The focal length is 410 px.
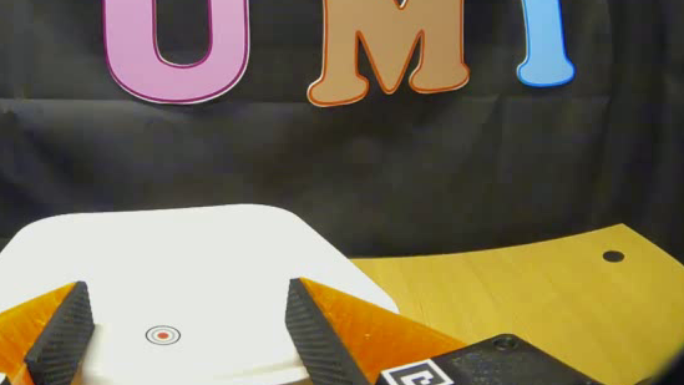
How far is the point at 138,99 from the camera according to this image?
599mm

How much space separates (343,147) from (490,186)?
33.3cm

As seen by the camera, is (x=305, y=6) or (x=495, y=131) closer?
(x=305, y=6)

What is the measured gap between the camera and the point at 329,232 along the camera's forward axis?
30.85 inches

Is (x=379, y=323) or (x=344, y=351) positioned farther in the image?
(x=379, y=323)

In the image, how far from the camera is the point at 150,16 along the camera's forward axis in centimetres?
54.4

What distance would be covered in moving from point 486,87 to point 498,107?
0.051m

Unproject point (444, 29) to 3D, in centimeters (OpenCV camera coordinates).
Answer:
(20.4, -30.7, 64.4)

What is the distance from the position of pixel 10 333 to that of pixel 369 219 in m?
0.719

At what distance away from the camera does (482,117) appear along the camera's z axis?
72.8cm

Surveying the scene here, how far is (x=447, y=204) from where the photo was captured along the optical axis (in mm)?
805

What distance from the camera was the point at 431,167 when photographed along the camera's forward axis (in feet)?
2.508

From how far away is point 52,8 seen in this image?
493 millimetres

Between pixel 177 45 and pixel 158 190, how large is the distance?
30.8cm

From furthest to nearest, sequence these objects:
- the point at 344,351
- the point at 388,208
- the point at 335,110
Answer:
the point at 388,208
the point at 335,110
the point at 344,351

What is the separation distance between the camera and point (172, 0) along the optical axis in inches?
21.32

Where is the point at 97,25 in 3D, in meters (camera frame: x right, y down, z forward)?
(-0.419, -0.327, 0.531)

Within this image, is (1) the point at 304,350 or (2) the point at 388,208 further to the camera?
(2) the point at 388,208

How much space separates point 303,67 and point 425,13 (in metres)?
0.249

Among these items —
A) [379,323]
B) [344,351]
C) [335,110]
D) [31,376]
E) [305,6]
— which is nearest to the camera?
[31,376]

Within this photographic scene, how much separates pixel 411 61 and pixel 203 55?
371mm

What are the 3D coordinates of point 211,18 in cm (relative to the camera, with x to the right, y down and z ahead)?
(-20.6, -32.7, 56.5)

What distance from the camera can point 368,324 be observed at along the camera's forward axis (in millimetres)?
132
